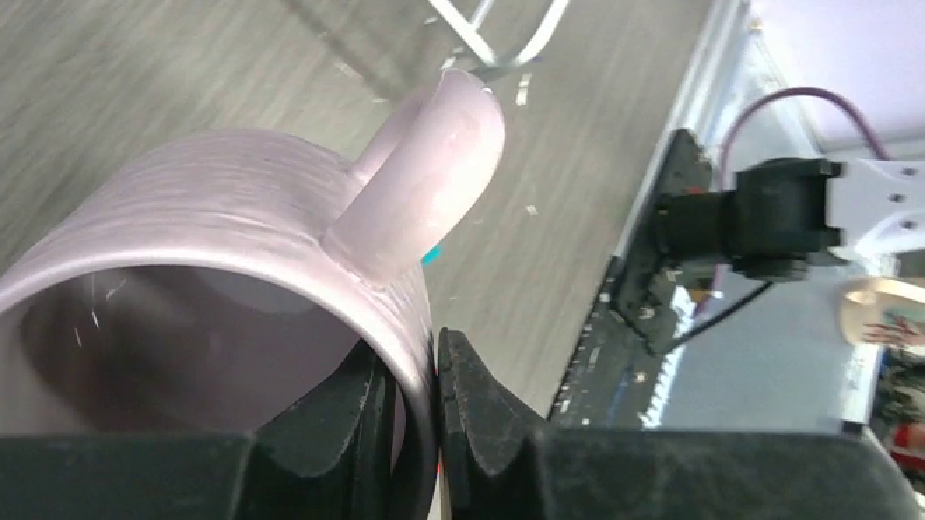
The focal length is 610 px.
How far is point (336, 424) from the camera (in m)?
0.09
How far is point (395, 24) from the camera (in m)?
0.38
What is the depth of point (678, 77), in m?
0.58
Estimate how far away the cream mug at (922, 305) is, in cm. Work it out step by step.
Physical size ≈ 8.3 cm
Opposite edges: (921, 347), (923, 279)
Size in the image = √((923 - 921)² + (347 - 279)²) = 68 px
Depth = focal length · physical size / size in the image = 610 · 8.3 / 68 = 74.5 cm
